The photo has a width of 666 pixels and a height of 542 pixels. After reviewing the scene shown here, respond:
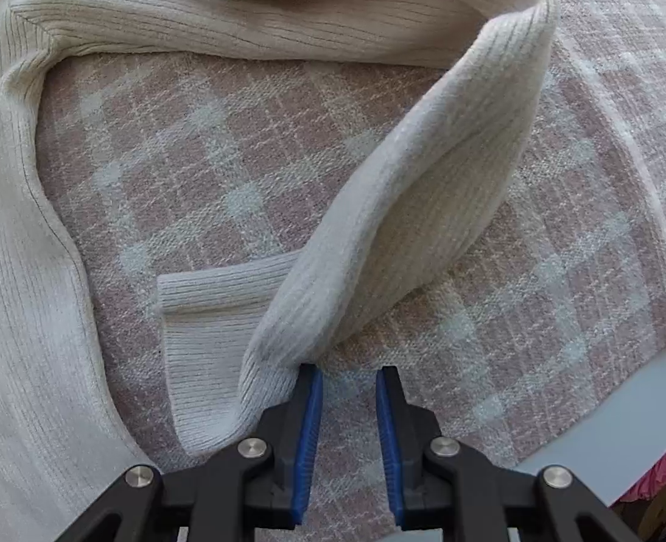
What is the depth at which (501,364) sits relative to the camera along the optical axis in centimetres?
14.6

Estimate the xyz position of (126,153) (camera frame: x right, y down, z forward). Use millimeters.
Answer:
(-96, -55, 149)

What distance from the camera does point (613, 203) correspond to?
149 mm

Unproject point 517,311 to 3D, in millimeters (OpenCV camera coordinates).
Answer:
(79, 17, 147)

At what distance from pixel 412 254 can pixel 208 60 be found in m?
0.130

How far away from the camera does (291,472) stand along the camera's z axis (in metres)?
0.076

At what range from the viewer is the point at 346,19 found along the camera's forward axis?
13.0 cm

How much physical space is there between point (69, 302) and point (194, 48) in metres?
0.130

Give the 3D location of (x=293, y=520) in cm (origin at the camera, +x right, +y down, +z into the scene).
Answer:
(-0.9, 5.3, 6.7)

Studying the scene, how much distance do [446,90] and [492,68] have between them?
0.016 meters

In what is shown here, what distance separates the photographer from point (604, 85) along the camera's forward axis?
15.0 cm

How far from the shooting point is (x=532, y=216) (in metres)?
0.148

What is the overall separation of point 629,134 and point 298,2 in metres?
0.184

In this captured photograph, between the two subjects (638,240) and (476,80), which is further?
(638,240)

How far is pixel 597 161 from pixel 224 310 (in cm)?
19.1

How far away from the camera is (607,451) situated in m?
0.147

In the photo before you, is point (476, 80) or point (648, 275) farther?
point (648, 275)

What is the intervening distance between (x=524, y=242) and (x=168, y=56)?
0.189 m

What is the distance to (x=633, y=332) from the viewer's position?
148 mm

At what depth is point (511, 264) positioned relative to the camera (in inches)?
5.80
